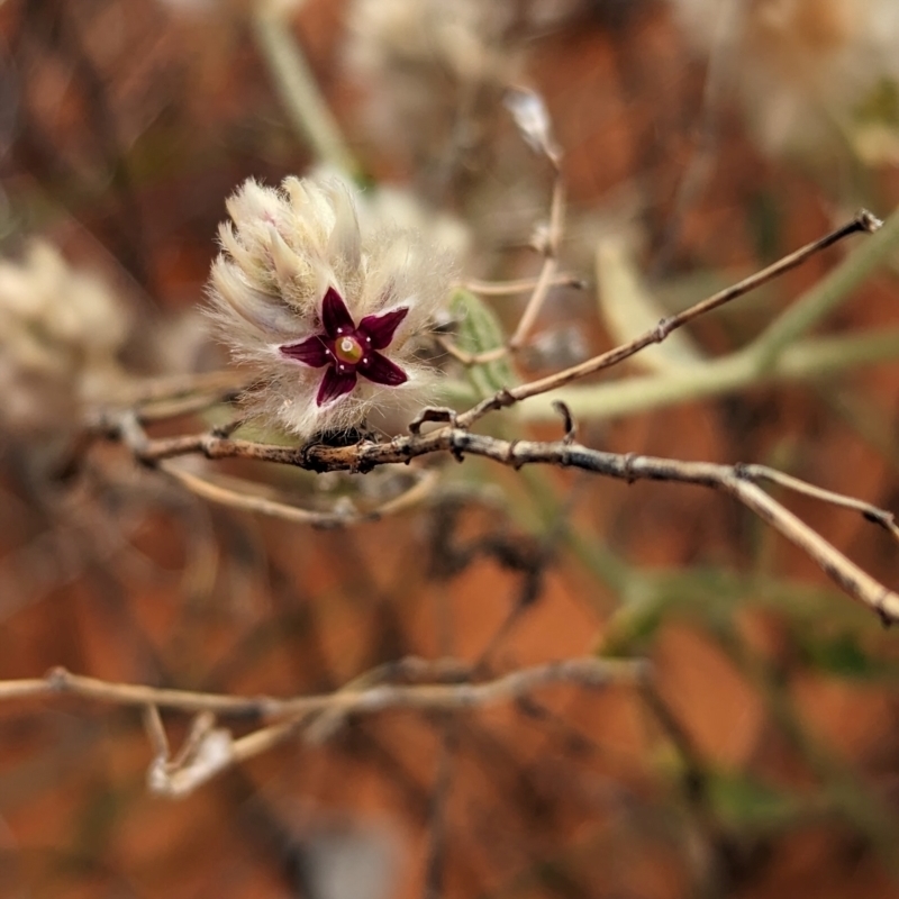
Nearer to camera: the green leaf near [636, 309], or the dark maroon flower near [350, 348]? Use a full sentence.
When the green leaf near [636, 309] and the dark maroon flower near [350, 348] are compared by distance to the camera, the closer is the dark maroon flower.
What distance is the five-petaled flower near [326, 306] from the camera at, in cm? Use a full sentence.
The range from the camera to the five-petaled flower near [326, 306] is 12.1 cm.
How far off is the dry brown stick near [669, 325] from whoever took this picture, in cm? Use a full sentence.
The dry brown stick near [669, 325] appears at a camera distance of 12.2 cm.
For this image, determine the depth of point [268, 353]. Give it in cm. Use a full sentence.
Measured from the camera, point [268, 353] is 12.4 cm away.
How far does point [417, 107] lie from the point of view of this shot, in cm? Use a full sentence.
The camera sees point [417, 107] at a depth of 23.3 cm.
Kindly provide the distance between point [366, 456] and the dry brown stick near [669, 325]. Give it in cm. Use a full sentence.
The straight-line distance between point [366, 456] and the dry brown stick near [669, 325] is 2.6 cm.
